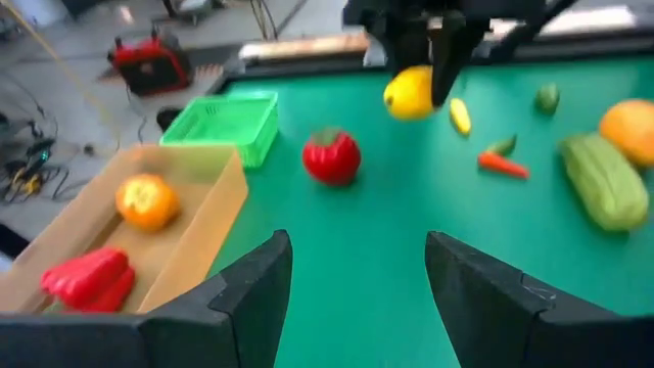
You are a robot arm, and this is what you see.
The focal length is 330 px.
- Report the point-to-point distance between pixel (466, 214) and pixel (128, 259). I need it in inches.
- ~14.6 inches.
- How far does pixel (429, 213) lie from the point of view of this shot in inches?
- ~14.3 inches.
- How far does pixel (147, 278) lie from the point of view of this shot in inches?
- ~14.8 inches.
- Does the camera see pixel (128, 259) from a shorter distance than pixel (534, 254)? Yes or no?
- No.
